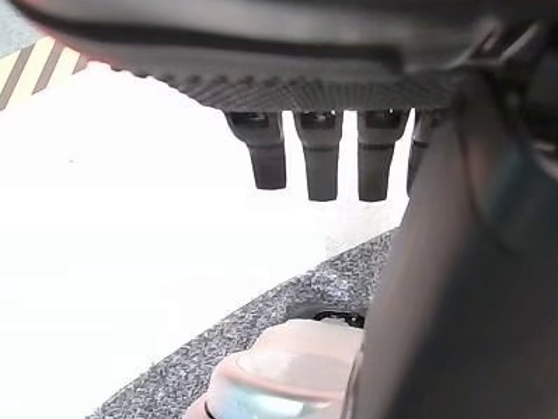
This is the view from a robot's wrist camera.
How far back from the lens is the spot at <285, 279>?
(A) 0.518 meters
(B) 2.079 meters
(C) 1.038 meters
(A) 0.518 meters
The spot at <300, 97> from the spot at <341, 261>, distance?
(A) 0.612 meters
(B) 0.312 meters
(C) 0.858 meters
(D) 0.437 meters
(D) 0.437 meters
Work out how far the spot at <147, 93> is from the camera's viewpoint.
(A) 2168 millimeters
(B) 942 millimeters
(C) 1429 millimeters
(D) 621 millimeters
(D) 621 millimeters
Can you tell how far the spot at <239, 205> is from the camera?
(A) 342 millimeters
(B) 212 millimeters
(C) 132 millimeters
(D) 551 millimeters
(D) 551 millimeters
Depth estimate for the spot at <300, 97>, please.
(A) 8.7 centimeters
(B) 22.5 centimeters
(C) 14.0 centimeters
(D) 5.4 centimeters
(A) 8.7 centimeters
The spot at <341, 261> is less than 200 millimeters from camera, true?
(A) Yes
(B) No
(B) No
